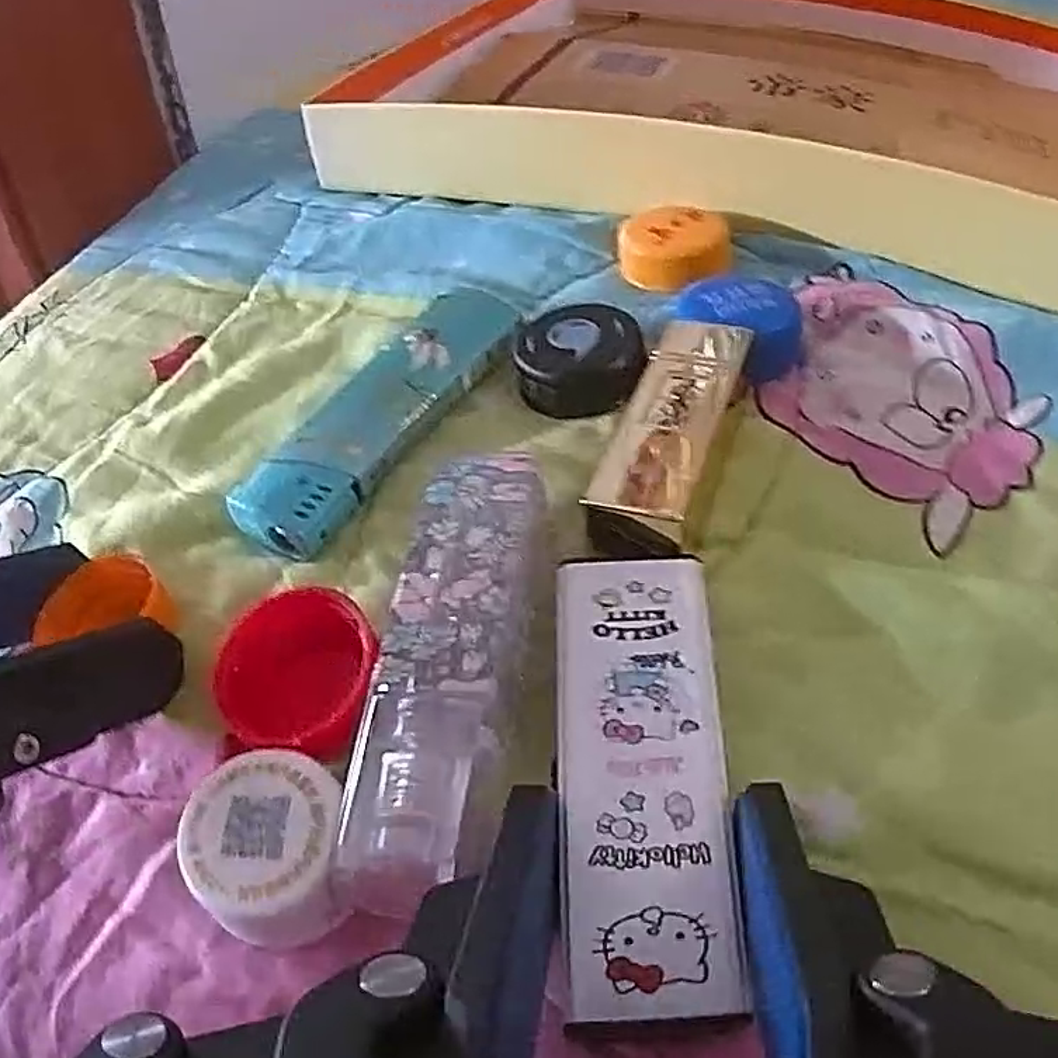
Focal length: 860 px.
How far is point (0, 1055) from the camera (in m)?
0.098
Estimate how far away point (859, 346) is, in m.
0.199
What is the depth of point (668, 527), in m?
0.149
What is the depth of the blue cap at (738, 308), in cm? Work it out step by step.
Physical size ≈ 2.9 cm
Edge pixels: (705, 279), (798, 362)
Size in the image = √((798 - 705)² + (362 - 279)²) = 125 px
Depth = focal length · physical size / size in the image = 860 · 2.9 / 125 = 20.0 cm
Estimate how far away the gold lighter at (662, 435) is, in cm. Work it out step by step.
Physical size ≈ 2.0 cm
Edge pixels: (620, 419), (718, 458)
Size in the image = √((718 - 620)² + (458 - 419)²) = 105 px
Depth = focal length · physical size / size in the image = 860 · 2.0 / 105 = 16.4 cm
